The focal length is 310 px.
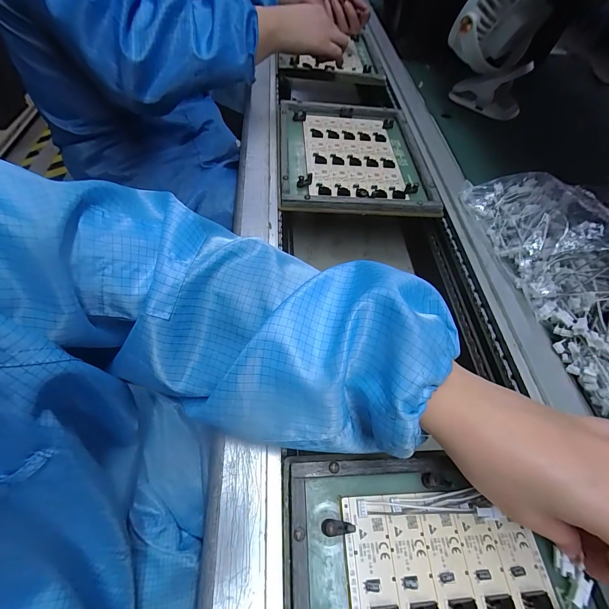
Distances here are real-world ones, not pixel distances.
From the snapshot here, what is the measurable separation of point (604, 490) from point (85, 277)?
0.983 ft

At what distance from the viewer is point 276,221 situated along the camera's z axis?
357mm

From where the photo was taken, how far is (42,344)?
172 millimetres

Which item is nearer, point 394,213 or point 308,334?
point 308,334

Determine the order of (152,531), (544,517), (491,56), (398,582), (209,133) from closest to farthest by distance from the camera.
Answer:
(544,517)
(398,582)
(152,531)
(491,56)
(209,133)

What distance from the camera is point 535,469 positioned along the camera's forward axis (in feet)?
0.53

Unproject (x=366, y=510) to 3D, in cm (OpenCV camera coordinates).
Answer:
(4.2, 14.1, 21.2)

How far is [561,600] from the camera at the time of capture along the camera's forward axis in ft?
0.64

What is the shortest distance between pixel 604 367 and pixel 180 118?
75.3cm

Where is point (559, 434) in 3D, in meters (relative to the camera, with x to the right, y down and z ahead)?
(0.135, 0.069, 0.164)

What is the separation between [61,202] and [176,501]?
347mm

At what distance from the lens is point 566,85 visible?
68.8 centimetres

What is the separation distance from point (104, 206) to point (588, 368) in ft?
1.30

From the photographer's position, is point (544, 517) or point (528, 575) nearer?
point (544, 517)

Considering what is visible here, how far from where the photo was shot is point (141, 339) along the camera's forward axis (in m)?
0.20

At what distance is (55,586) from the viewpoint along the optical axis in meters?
0.20

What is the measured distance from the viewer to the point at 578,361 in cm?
27.0

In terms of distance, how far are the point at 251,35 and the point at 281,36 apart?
74mm

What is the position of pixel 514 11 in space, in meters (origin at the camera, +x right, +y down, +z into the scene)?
(0.275, -0.383, 0.404)

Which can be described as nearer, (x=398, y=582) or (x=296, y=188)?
(x=398, y=582)

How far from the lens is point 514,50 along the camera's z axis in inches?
19.02

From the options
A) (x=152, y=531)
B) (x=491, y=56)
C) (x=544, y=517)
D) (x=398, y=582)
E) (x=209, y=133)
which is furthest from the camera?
(x=209, y=133)

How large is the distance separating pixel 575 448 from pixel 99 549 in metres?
0.34
